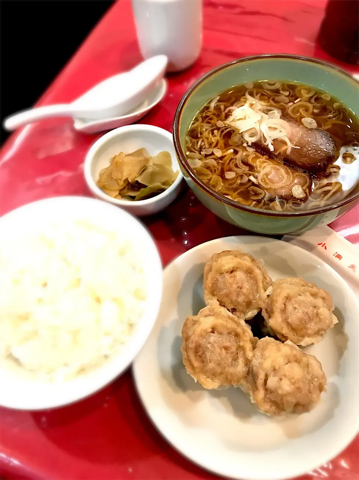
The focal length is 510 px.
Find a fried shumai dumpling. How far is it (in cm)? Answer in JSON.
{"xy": [216, 347], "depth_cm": 30.7}
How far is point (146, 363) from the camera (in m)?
0.317
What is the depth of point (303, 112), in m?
0.398
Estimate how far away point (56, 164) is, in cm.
42.6
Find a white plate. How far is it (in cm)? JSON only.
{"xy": [126, 117], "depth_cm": 42.4}
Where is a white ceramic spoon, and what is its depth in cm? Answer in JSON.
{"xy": [103, 97], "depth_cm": 43.7}
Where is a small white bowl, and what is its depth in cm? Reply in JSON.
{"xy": [128, 146], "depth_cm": 41.3}
